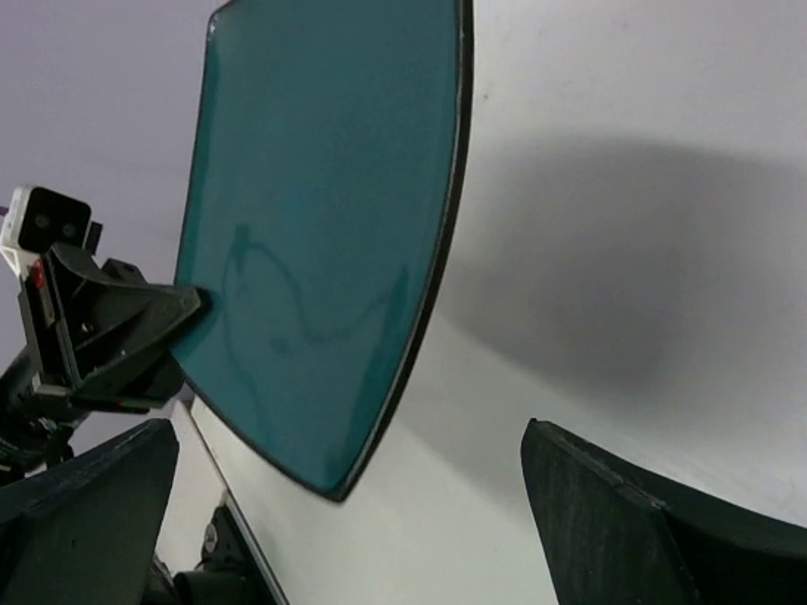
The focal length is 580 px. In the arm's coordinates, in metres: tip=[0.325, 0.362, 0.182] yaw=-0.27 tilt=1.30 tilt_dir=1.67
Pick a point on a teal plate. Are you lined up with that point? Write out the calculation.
Teal plate: pixel (332, 147)
Going straight down, the gripper lands at: (675, 460)
Error right in the picture ≈ -0.019 m
Error up in the picture ≈ 0.098 m
Picture right, in the arm's axes = (cos(yaw), sin(yaw)) = (cos(-0.27), sin(-0.27)) = (0.964, -0.267)
Picture up, in the arm's axes = (-sin(yaw), cos(yaw)) = (0.267, 0.964)
Move = error right × picture right + error up × picture up = -0.019 × (0.964, -0.267) + 0.098 × (0.267, 0.964) = (0.008, 0.100) m
Target = tip + move = (0.325, 0.362) + (0.008, 0.100) = (0.333, 0.462) m
Length of the move = √(0.008² + 0.100²) = 0.100 m
Lined up (within 0.02 m)? 0.100 ≥ 0.02, so no
